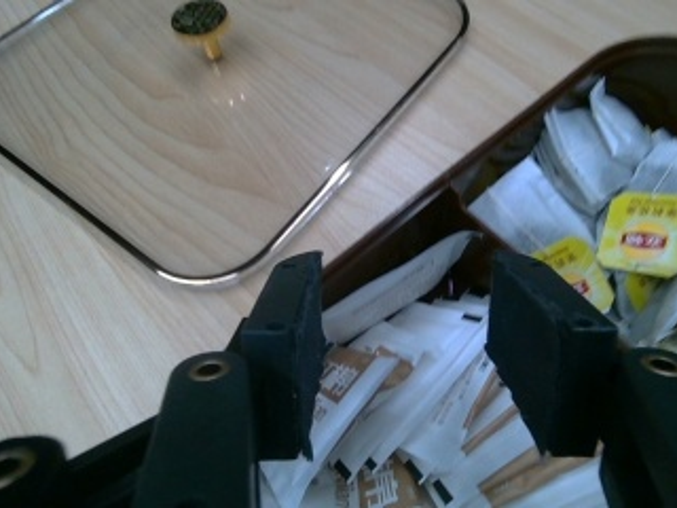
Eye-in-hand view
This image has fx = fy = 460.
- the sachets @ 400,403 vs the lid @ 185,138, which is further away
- the lid
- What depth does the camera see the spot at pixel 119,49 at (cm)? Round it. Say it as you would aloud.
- thirty centimetres
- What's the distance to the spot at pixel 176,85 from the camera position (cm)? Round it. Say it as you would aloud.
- twenty-eight centimetres
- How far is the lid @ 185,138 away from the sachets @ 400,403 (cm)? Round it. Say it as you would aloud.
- nineteen centimetres
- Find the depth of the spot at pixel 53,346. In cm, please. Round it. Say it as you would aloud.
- twenty-one centimetres
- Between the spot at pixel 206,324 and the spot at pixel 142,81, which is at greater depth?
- the spot at pixel 142,81
